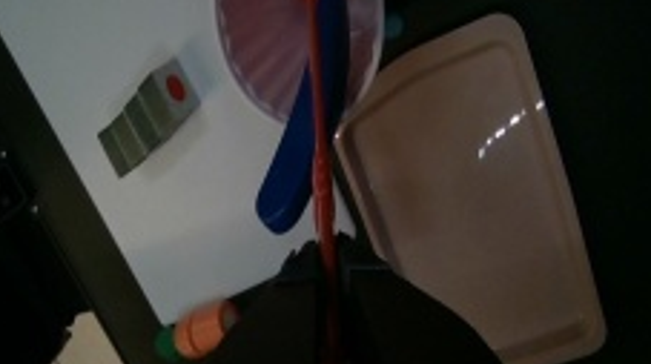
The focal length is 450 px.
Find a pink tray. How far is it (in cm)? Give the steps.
Position in the image: (482, 187)
Endpoints: (371, 237), (566, 177)
Size in pixels = √((566 - 371)² + (237 - 177)²) = 204 px
Real size ≈ 15.0 cm
Depth = focal length · real size / size in pixels = 450 · 15.0 / 204 = 33.1 cm
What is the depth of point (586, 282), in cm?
33.6
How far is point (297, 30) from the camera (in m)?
0.31
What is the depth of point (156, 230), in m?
0.49
